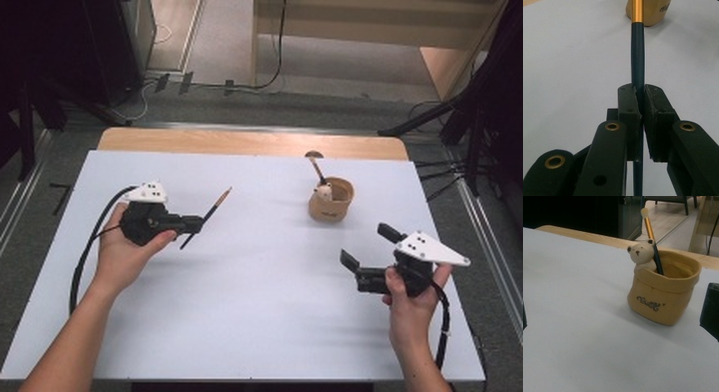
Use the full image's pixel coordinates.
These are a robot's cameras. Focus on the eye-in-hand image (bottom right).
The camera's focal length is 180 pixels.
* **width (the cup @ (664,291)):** 2.9 in
